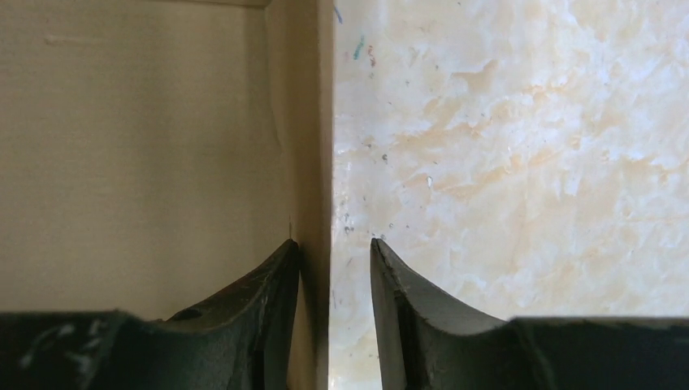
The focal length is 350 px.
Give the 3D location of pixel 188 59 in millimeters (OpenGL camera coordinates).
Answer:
(-64, 56, -142)

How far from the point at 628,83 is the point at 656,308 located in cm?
19.0

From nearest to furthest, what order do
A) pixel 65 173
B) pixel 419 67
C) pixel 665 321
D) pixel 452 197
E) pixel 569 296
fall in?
pixel 665 321
pixel 65 173
pixel 419 67
pixel 452 197
pixel 569 296

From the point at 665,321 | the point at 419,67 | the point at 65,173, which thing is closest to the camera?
the point at 665,321

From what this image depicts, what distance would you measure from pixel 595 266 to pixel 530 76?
0.15m

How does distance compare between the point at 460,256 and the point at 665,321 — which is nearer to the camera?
the point at 665,321

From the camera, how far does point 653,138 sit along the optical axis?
237mm

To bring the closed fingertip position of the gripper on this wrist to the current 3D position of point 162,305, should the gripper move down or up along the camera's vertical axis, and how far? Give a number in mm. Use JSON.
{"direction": "down", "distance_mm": 30}

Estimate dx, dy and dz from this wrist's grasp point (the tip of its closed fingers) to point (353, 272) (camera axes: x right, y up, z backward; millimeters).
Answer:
(8, -20, -41)

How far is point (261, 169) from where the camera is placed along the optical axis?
6.30 inches

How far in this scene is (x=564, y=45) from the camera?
198mm

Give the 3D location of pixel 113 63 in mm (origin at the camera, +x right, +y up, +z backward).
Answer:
(-90, 52, -134)

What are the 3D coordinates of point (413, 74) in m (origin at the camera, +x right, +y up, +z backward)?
(0.034, 0.061, -0.175)

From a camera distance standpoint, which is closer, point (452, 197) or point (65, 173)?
point (65, 173)

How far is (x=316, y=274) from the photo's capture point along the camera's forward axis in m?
0.14

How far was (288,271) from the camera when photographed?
4.55 inches

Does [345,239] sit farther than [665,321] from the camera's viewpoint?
Yes

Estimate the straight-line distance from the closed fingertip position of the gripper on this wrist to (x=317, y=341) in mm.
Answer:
42

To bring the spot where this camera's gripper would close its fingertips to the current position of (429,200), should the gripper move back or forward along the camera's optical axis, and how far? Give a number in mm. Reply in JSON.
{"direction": "forward", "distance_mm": 45}

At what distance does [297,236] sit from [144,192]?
0.223 ft

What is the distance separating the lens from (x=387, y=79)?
0.17m

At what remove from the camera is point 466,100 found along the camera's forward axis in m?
0.19

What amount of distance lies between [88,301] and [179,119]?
0.292 feet

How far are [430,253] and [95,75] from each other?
0.587ft

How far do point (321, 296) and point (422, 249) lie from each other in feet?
0.26

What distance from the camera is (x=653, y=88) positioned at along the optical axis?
22.6 cm

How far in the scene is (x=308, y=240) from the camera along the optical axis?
152mm
